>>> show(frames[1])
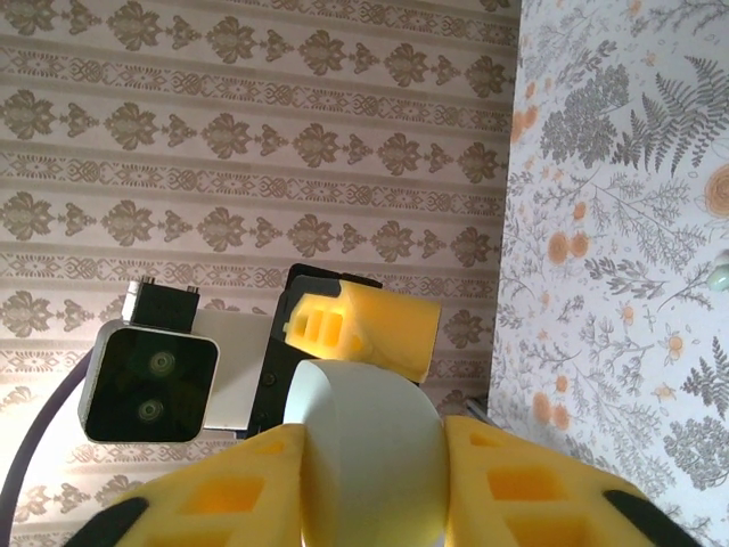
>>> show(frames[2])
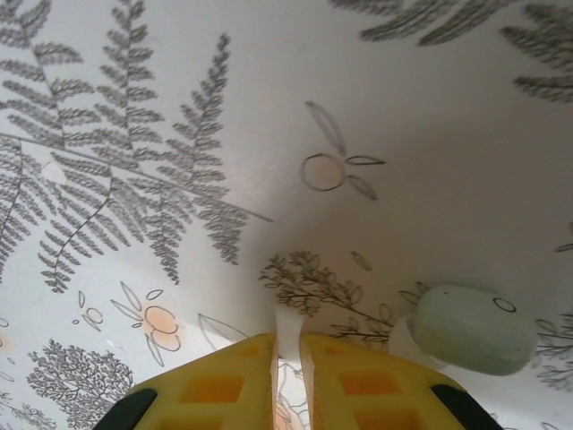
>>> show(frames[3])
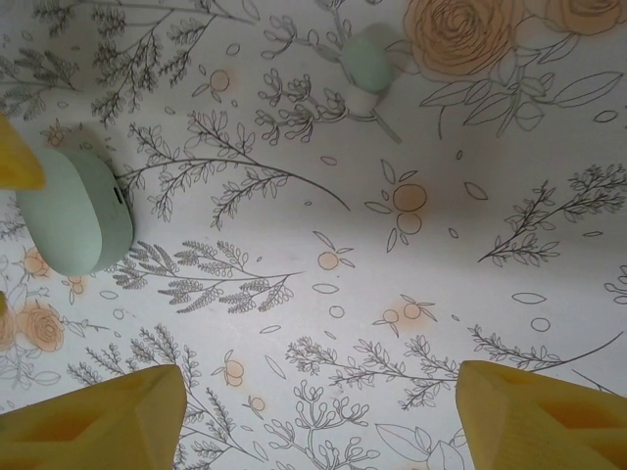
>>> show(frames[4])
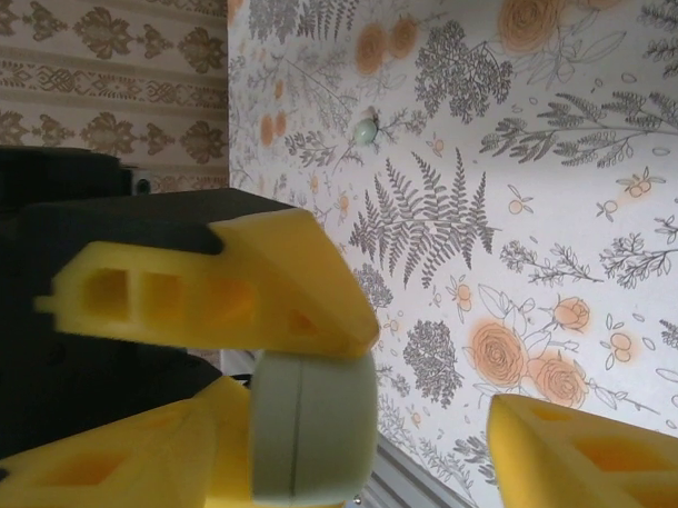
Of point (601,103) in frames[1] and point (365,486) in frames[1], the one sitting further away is point (601,103) in frames[1].
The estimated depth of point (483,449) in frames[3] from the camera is 8.1 cm.
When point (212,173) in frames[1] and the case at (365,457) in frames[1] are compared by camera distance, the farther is point (212,173) in frames[1].
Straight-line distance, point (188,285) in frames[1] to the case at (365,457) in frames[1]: 66.6 cm.
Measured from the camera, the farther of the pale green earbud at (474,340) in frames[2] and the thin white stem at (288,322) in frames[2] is the thin white stem.
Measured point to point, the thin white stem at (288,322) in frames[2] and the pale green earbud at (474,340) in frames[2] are 4.3 cm apart.
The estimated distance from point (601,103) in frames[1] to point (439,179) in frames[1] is 29.7 cm.
